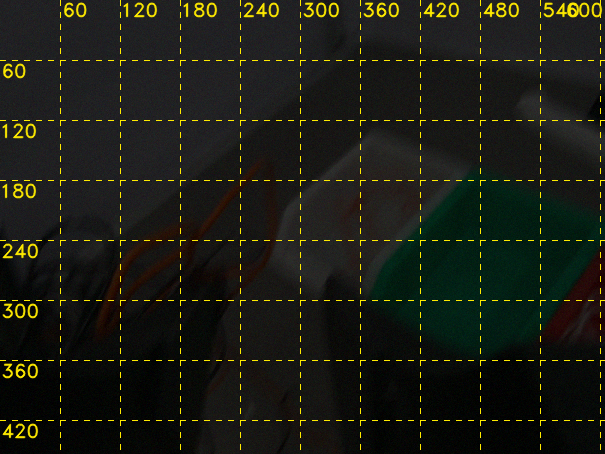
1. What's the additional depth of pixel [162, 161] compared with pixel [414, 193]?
20.8 cm.
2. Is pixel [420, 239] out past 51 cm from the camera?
No.
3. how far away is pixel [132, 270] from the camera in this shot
50.2 cm.
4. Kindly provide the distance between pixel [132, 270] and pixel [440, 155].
41.8 cm.
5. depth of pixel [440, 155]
53.6 cm.
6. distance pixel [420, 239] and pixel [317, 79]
47.0 cm.
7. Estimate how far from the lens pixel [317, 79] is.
73.6 cm.
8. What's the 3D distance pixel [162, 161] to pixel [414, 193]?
41.8 cm.
